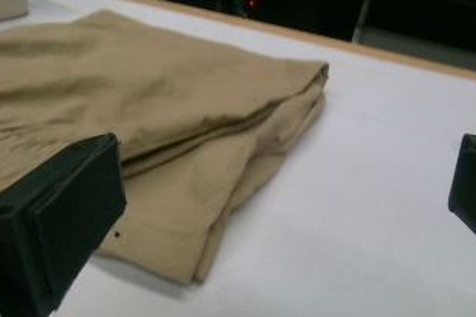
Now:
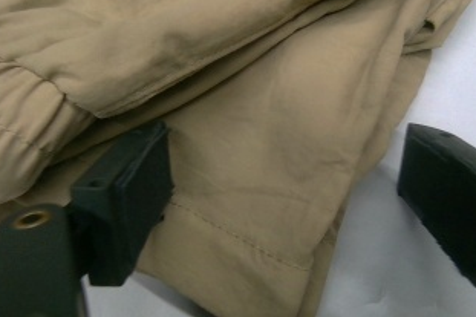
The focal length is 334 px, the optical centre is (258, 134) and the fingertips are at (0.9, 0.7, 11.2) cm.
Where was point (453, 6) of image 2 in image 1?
[291, 131]
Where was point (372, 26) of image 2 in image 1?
[246, 138]
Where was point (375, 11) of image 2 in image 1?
[252, 134]
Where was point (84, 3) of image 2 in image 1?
[87, 124]
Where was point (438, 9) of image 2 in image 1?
[282, 132]
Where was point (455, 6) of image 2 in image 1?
[292, 131]
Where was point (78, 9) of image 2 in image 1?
[83, 126]
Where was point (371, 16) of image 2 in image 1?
[247, 135]
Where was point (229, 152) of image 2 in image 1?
[165, 195]
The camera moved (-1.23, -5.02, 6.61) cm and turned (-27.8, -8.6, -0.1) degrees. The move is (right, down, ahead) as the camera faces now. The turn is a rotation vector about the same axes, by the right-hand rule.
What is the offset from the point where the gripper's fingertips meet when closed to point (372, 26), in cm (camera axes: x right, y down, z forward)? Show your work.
In image 1: (246, 138)
Lens distortion: small
Corrected for the turn = (246, 138) rotated by (27.8, 8.6, 0.1) degrees = (299, -38)
Shift in x = 299 - 372 = -73 px
Pixels from centre = 299 - 258 = 41 px
Depth = (focal length * move right - pixels from centre * move ahead) / shift = (334 * (-1.23) - 41 * 6.61) / (-73) = (-410.82 - 271.01) / (-73) = -681.83 / (-73) = 9.3 cm
Right of the camera = (x - centre x) * depth / focal length = (372 - 258) * 9.3 / 334 = 3.2 cm
Down from the camera = (y - centre y) * depth / focal length = (26 - 134) * 9.3 / 334 = -3.0 cm
Offset = (right, down, depth) - fingertips = (3.2, -3.0, 9.3) - (0.9, 0.7, 11.2) = (2.3, -3.7, -1.9) cm
Between the fingers? no
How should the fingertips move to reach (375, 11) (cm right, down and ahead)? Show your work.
In image 1: (252, 134)
Lens distortion: small
Corrected for the turn = (252, 134) rotated by (27.8, 8.6, 0.1) degrees = (306, -43)
Shift in x = 306 - 375 = -69 px
Pixels from centre = 306 - 258 = 48 px
Depth = (focal length * move right - pixels from centre * move ahead) / shift = (334 * (-1.23) - 48 * 6.61) / (-69) = (-410.82 - 317.28) / (-69) = -728.1 / (-69) = 10.6 cm
Right of the camera = (x - centre x) * depth / focal length = (375 - 258) * 10.6 / 334 = 3.7 cm
Down from the camera = (y - centre y) * depth / focal length = (11 - 134) * 10.6 / 334 = -3.9 cm
Offset = (right, down, depth) - fingertips = (3.7, -3.9, 10.6) - (0.9, 0.7, 11.2) = (2.8, -4.6, -0.6) cm
Between the fingers? no
